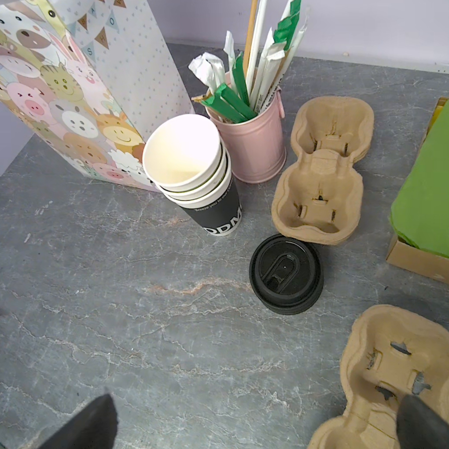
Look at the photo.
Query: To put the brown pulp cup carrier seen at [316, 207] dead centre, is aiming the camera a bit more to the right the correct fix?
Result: yes
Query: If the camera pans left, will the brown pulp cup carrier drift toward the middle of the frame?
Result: no
